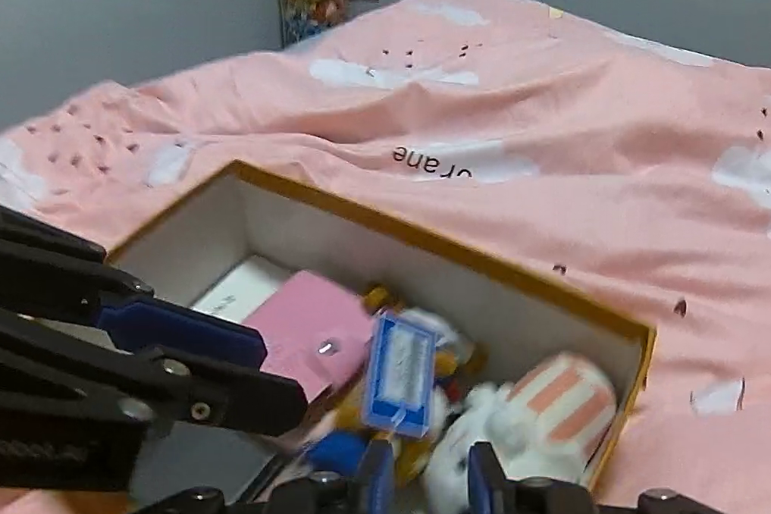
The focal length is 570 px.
### Vertically in the image, from the white plush toy to the pink case at (x=313, y=333): up or down?
up

### Relative position in the image: is the white plush toy right or left of the blue tagged packet?
right

### in this photo, which way does the white plush toy have to slide to end up at the pink case at (x=313, y=333): right or left?
left

